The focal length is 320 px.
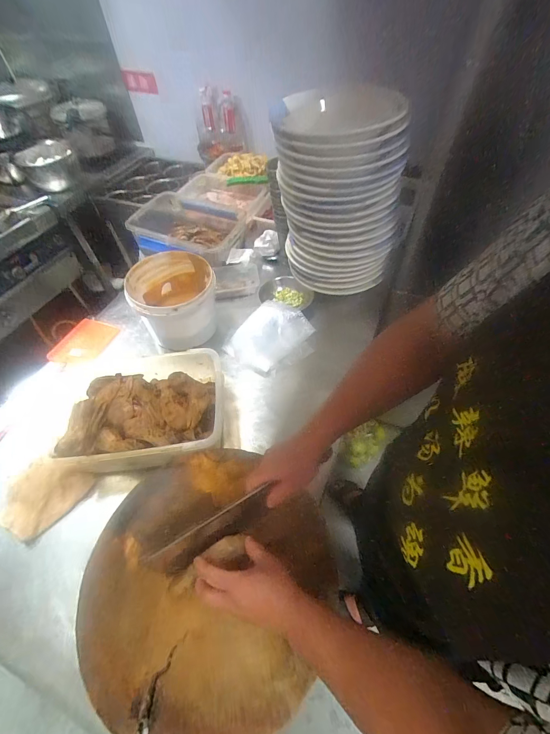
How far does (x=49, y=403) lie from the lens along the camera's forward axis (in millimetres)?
793

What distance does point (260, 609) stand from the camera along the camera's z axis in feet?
1.359

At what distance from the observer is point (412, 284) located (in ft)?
2.729

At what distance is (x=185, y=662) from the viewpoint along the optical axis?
442 millimetres

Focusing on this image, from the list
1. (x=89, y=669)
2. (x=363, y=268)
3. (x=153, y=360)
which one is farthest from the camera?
(x=363, y=268)

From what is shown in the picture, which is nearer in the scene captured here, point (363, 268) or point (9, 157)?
point (363, 268)

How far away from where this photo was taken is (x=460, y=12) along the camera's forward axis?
1.781 ft

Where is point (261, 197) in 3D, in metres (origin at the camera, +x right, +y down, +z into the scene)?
(-0.051, -0.623, 1.170)

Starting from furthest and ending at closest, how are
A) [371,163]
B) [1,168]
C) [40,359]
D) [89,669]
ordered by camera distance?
1. [40,359]
2. [1,168]
3. [371,163]
4. [89,669]

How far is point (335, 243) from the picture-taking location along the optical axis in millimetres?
775

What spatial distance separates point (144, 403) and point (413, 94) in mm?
824

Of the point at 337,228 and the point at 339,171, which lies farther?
the point at 337,228

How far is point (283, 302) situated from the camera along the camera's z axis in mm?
961

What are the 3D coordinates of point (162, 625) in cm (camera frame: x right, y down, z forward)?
(-16.7, 38.4, 47.3)

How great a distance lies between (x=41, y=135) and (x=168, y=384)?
1698 millimetres

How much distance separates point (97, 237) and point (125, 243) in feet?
0.559

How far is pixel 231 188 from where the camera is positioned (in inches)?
47.12

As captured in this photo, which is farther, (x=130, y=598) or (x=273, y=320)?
(x=273, y=320)

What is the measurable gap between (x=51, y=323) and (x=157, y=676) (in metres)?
1.638

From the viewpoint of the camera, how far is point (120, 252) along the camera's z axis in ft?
5.722

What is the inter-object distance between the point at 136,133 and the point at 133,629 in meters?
2.153

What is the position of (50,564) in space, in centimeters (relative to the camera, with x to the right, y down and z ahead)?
(-40.3, 35.5, 57.2)

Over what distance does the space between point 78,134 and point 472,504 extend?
231.9 cm
